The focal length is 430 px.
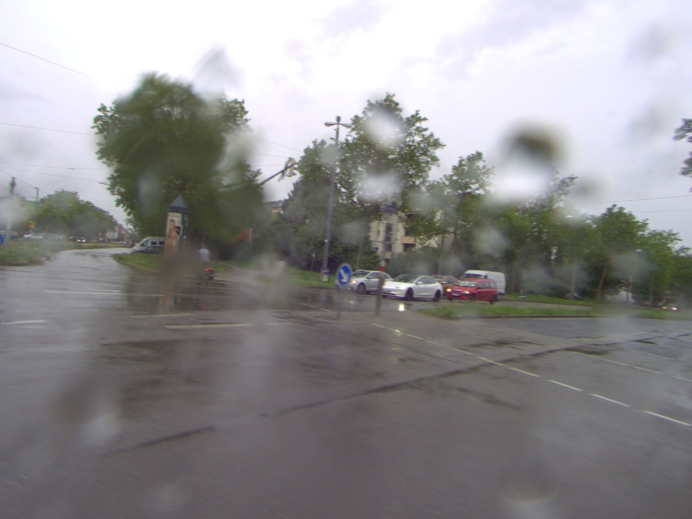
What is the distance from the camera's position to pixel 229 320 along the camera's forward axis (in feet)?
29.4

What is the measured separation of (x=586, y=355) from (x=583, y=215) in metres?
43.5

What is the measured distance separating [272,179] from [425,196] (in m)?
22.1

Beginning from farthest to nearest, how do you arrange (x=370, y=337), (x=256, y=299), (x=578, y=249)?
(x=578, y=249)
(x=256, y=299)
(x=370, y=337)

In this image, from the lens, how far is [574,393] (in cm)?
668

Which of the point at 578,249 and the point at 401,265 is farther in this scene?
the point at 401,265

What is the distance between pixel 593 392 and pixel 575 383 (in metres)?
0.41

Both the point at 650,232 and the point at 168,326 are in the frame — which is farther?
the point at 650,232

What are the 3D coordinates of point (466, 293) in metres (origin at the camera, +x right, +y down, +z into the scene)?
(7.52, 2.08, 27.27)

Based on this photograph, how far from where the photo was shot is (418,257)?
62.3m

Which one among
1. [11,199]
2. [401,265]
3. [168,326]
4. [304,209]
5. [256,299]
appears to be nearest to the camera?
[168,326]

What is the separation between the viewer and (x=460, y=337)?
35.8ft

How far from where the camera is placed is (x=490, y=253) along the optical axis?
5331cm

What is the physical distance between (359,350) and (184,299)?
6.74 metres

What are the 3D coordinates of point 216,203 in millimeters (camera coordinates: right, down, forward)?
(-12548, -5243, 40698)

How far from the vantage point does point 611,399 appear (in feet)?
21.9

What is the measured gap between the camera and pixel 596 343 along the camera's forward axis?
13893 millimetres

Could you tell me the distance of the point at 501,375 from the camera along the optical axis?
7.18 metres

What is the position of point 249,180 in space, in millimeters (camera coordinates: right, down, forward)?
(-8997, -7070, 39373)

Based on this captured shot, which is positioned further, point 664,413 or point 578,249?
point 578,249

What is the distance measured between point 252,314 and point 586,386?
6.99m

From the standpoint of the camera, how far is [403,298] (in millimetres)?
22714

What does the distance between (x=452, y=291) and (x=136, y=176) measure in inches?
977
